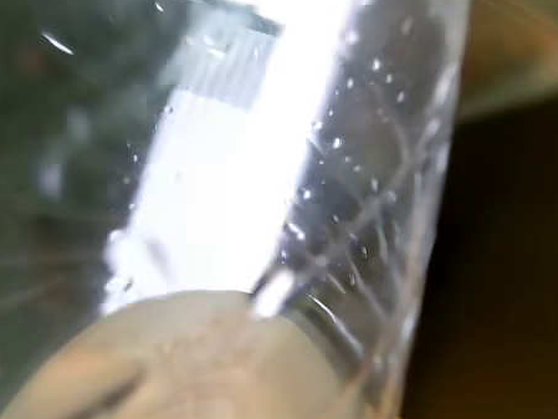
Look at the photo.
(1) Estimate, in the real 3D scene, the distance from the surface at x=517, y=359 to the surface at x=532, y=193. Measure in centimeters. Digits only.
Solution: 8.6
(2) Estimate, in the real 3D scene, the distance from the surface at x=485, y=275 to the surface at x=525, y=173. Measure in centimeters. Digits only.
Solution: 5.8
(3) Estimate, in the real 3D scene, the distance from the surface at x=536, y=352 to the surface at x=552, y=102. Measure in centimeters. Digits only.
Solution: 12.9
